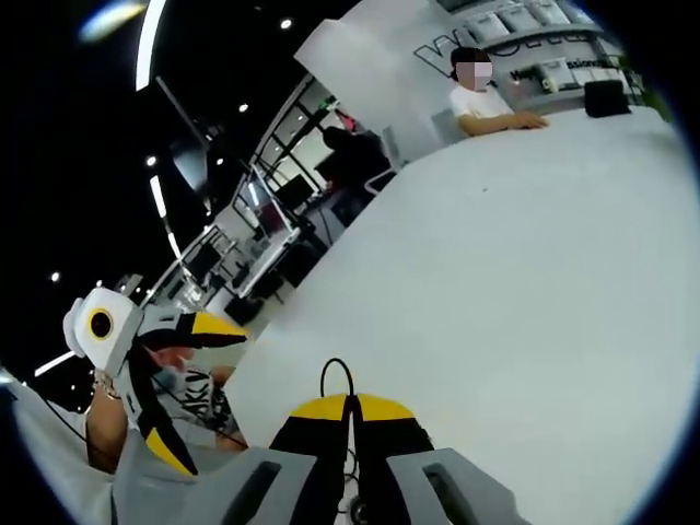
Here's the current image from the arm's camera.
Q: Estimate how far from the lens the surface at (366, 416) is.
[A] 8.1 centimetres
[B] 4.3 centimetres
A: A
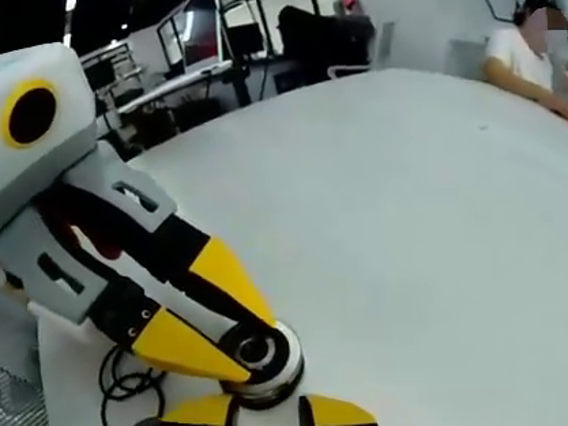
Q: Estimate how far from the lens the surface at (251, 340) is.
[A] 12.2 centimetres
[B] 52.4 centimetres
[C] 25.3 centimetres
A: A
